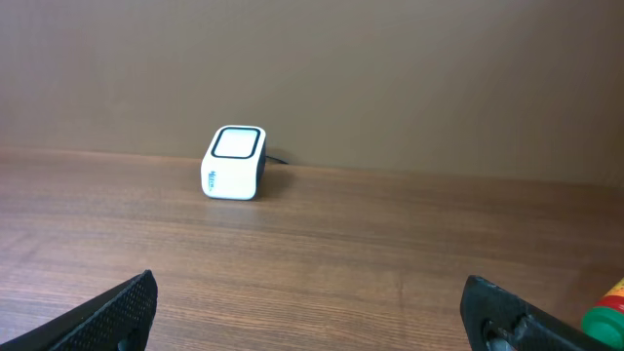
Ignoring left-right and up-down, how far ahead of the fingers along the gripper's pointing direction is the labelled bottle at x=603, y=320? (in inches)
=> 4.9in.
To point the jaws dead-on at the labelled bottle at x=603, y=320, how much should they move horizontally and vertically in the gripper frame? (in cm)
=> Right: 25.2cm, down: 15.5cm.
